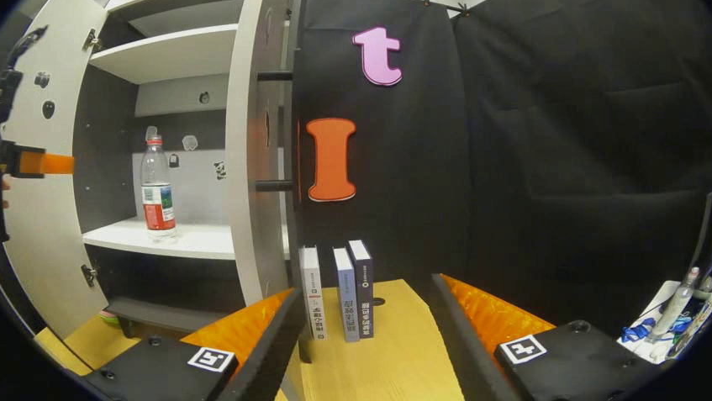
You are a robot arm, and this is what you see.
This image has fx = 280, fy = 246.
- which is deeper point 186,199 or point 345,32
Reply in plain English.
- The farther one is point 345,32.
- So is point 469,278 further from the camera than 200 centimetres, would you say?
- No.
- the depth at point 134,134 in centimetres? Reply in plain English.
- Around 59.7 centimetres.
- Need depth of point 552,240 from the camera. Use centimetres. Reply in plain English.
- Roughly 71.6 centimetres.
- Which has more distance from the camera: point 405,88 or point 187,299? Reply in plain English.
- Point 405,88 is the more distant one.
